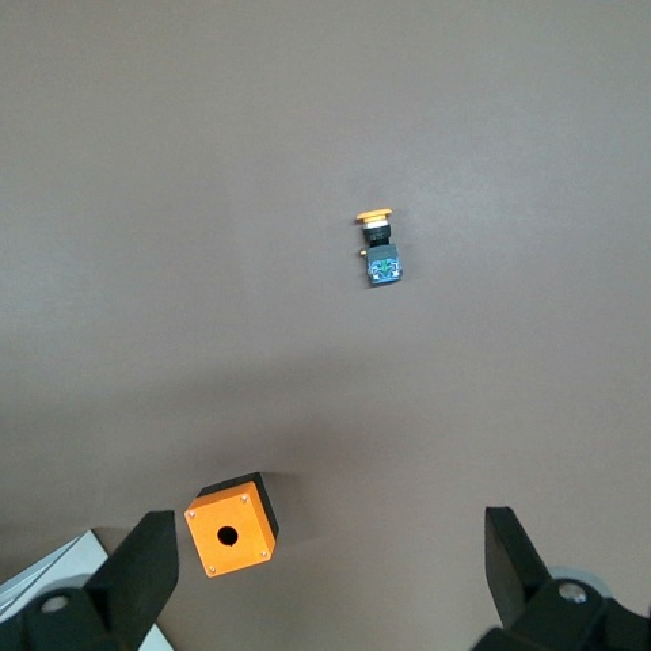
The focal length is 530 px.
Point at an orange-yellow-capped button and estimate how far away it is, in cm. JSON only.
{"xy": [377, 248], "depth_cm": 55.3}
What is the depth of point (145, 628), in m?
0.127
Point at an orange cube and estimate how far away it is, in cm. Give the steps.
Location: (232, 524)
Edge pixels: (219, 489), (245, 567)
Apparent size = √((245 − 219)² + (567 − 489)²) = 82 px
Physical size ≈ 8.6 cm
Distance from the camera = focal length × physical size ÷ apparent size = 530 × 8.6 ÷ 82 = 55.6 cm
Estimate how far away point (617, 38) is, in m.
0.556
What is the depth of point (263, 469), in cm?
60.7
